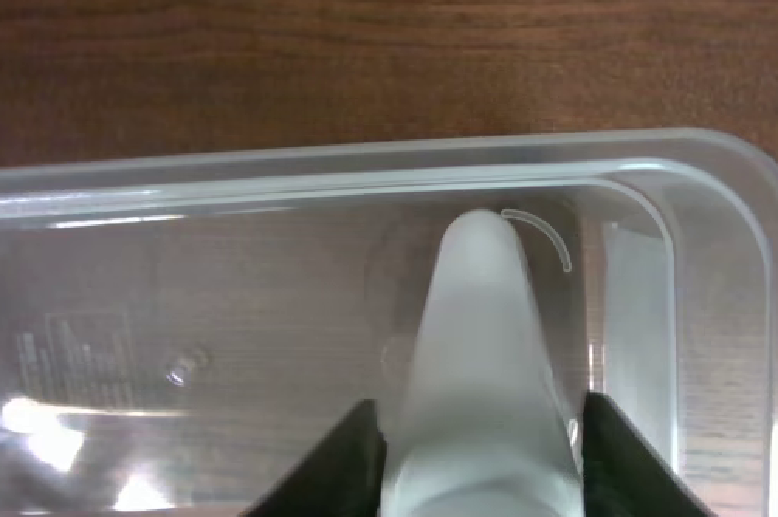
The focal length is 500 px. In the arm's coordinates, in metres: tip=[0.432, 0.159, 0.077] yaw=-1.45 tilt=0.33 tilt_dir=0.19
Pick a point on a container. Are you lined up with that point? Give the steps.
Container: at (196, 284)
Going straight down, the gripper lands at: (465, 316)
Error right in the image ~ -0.099 m
Error up in the image ~ 0.010 m
Image right, in the arm's axes = (cos(yaw), sin(yaw)) = (cos(-1.45), sin(-1.45)) = (0.121, -0.993)
Image up, in the arm's axes = (-sin(yaw), cos(yaw)) = (0.993, 0.121)
Move = error right * image right + error up * image up = -0.099 * (0.121, -0.993) + 0.010 * (0.993, 0.121) = (-0.002, 0.100) m
New position = tip + move = (0.432, 0.159) + (-0.002, 0.100) = (0.430, 0.259) m
Length of the move = sqrt((-0.002)**2 + 0.100**2) = 0.100 m
Lined up (within 0.02 m)? 0.100 >= 0.02, so no
